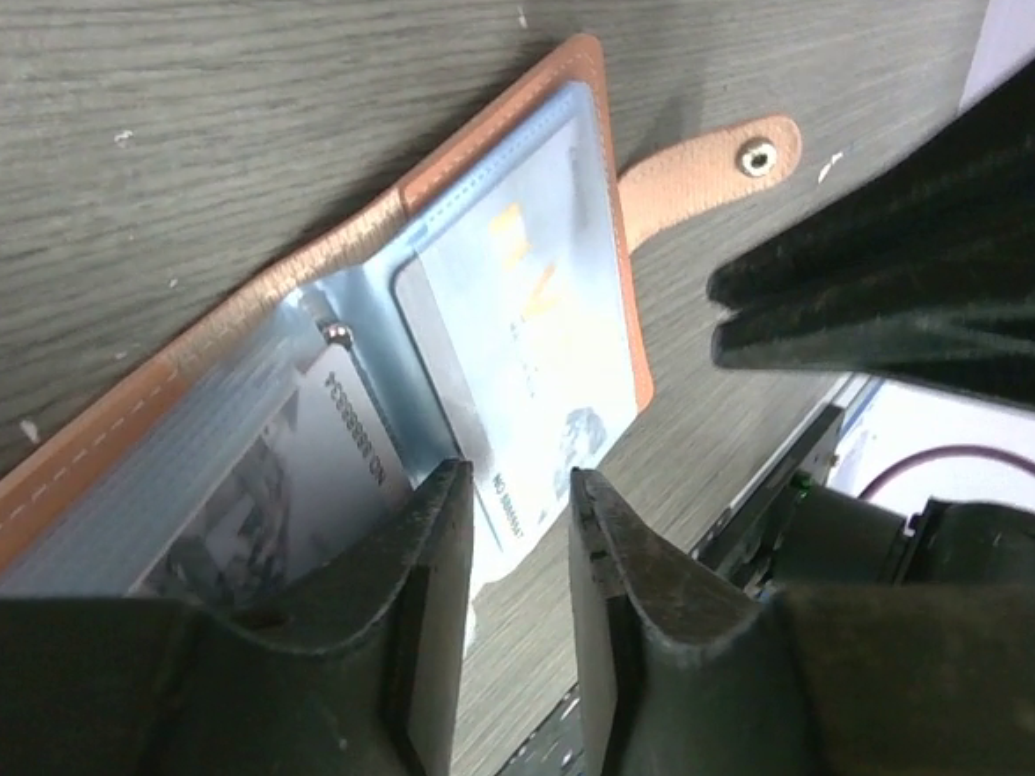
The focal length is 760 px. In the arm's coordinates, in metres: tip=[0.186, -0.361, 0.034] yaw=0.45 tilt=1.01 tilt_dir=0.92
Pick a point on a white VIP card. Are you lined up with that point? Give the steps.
White VIP card: pixel (314, 483)
Spot straight below the gripper: (482, 467)
Offset right in the image ≈ -0.042 m
Offset up in the image ≈ 0.021 m, after correcting for the viewing angle (in raw pixels, the point is below the landing spot)
Image right, in the arm's axes = (cos(yaw), sin(yaw)) = (cos(0.45), sin(0.45)) = (0.900, 0.435)
Image up, in the arm's axes = (-sin(yaw), cos(yaw)) = (-0.435, 0.900)
Move = offset right × image right + offset up × image up = -0.042 × (0.900, 0.435) + 0.021 × (-0.435, 0.900) = (-0.047, 0.001) m
Target = tip + move = (0.186, -0.361) + (-0.047, 0.001) = (0.139, -0.360) m
Length of the move = √((-0.047)² + 0.001²) = 0.047 m
Lined up (within 0.02 m)? 0.047 ≥ 0.02, so no
